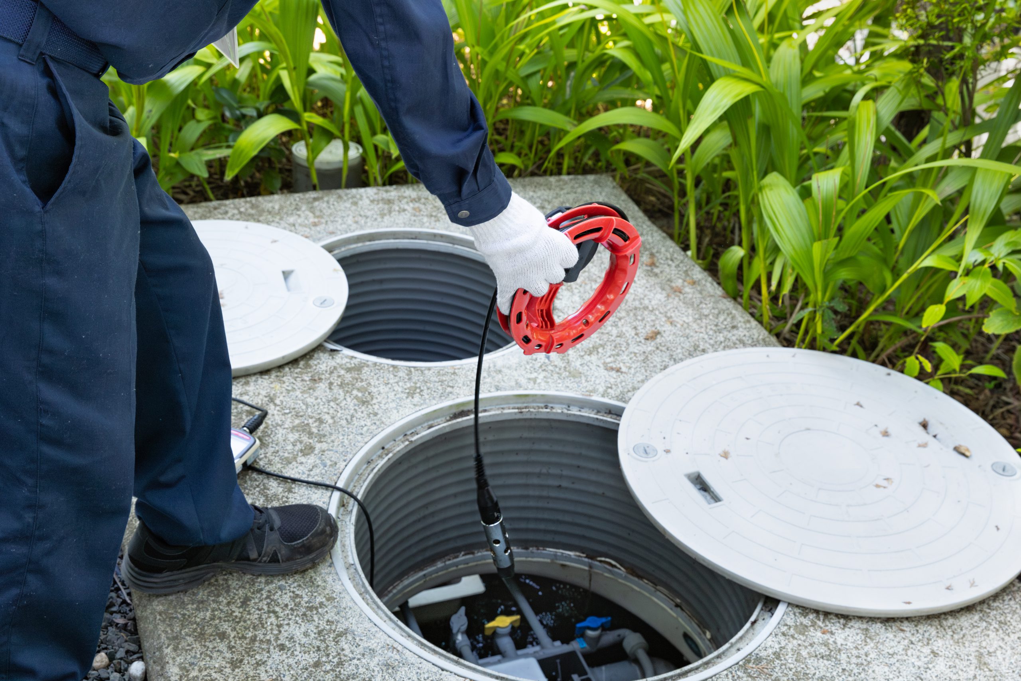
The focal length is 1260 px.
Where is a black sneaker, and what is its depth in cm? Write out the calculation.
Position in the image: (241, 554)
Edges: (121, 571), (335, 530)
Size in pixels = √((335 - 121)² + (571 - 530)²) = 218 px
Actual size ≈ 29.0 cm
Distance from the camera = focal length × actual size / size in pixels = 1260 × 29.0 / 218 = 167.6 cm
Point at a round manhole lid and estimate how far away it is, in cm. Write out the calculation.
Position in the image: (271, 291)
Edges: (230, 220), (305, 350)
Size in pixels = √((305 - 230)² + (350 - 220)²) = 150 px
Actual size ≈ 26.3 cm
Distance from the camera = focal length × actual size / size in pixels = 1260 × 26.3 / 150 = 220.9 cm
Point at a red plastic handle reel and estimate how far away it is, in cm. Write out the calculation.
Position in the image: (600, 303)
Edges: (528, 353), (624, 216)
Size in pixels = √((624 - 528)² + (353 - 216)²) = 167 px
Actual size ≈ 22.7 cm
Distance from the camera = focal length × actual size / size in pixels = 1260 × 22.7 / 167 = 171.3 cm
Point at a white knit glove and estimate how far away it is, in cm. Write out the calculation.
Position in the image: (523, 251)
Edges: (500, 214), (547, 290)
Size in pixels = √((547 - 500)² + (290 - 214)²) = 89 px
Actual size ≈ 11.1 cm
Distance from the camera = focal length × actual size / size in pixels = 1260 × 11.1 / 89 = 157.1 cm
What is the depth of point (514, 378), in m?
2.08
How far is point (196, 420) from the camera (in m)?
1.60
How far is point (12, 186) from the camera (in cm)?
125.1
